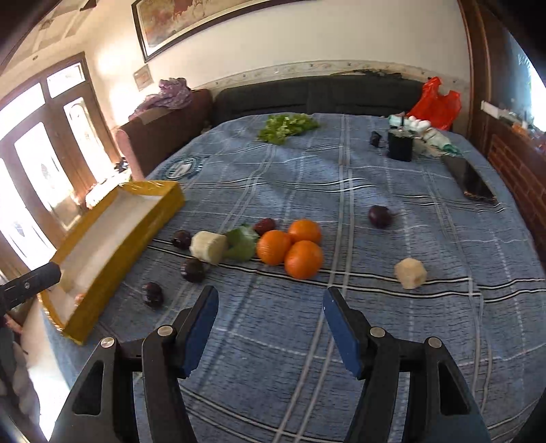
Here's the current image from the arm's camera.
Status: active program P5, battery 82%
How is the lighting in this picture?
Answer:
The scene is lit by bright daylight, with the windows on the left washed out.
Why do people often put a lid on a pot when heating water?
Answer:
A lid keeps the heat in, so the water boils sooner.
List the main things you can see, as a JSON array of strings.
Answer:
["blue patterned tablecloth", "orange fruits", "small dark purple items", "pale chunky items", "green leaves", "yellow-edged tray or box", "red plastic bag", "small black container", "dark flat object", "dark seat back", "framed picture", "windows", "black gripper fingers"]
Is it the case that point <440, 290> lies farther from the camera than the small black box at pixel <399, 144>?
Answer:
no
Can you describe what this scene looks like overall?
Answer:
A table covered with a blue patterned cloth has orange fruit, small dark purple items, pale items and some greenery scattered across it. A yellow-edged tray or box sits at the left, and a red plastic bag and a few dark objects are near the back. Dark gripper fingers reach in from the bottom, and there is a dark seat back and a framed picture behind the table.
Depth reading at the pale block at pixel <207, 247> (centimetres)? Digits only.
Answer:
21.7
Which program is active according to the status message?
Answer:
The active program is P5.
